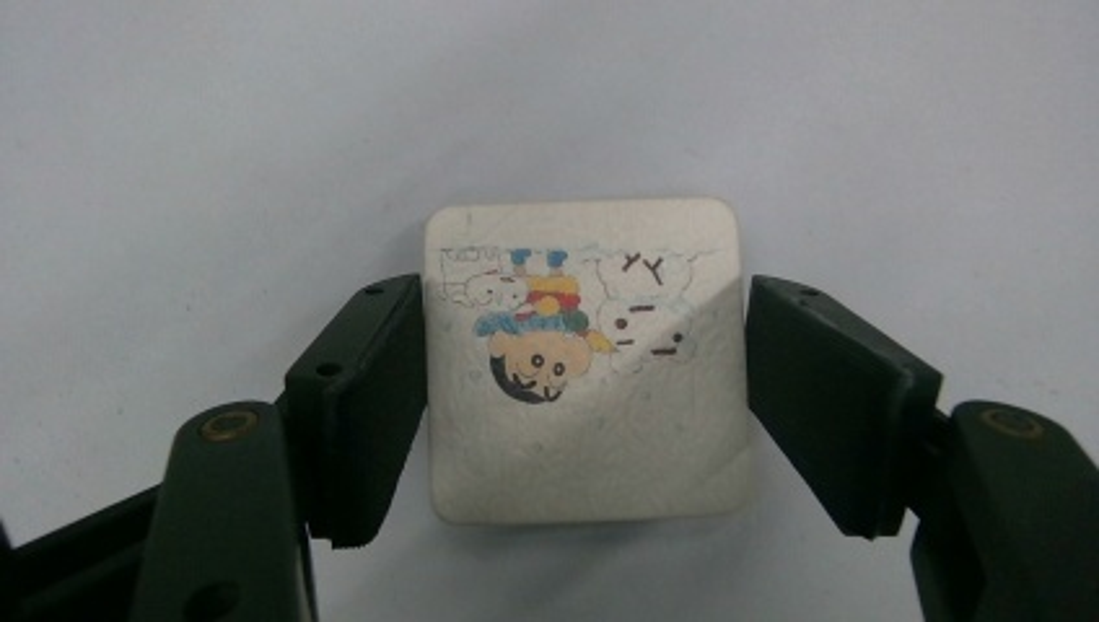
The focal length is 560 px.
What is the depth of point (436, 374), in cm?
9.2
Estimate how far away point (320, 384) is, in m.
0.066
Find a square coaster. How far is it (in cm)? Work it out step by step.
Position in the image: (584, 299)
Opposite edges: (580, 202), (592, 518)
Size in the image = √((592 - 580)² + (518 - 202)²) = 316 px
True size ≈ 5.1 cm
Depth = focal length × true size / size in the image = 560 × 5.1 / 316 = 9.0 cm
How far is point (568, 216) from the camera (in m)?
0.093
